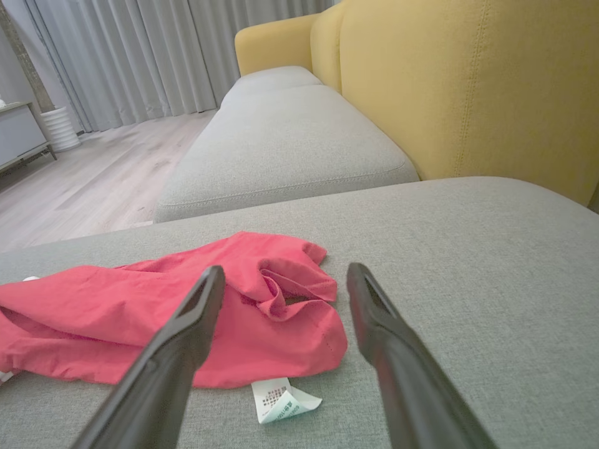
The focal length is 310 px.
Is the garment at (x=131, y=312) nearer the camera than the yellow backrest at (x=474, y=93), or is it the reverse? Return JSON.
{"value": "garment"}

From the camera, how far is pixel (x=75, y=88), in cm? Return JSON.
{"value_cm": 329.6}

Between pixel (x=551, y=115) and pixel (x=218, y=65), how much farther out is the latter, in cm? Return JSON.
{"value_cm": 282.1}

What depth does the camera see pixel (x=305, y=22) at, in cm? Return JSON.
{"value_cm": 245.9}

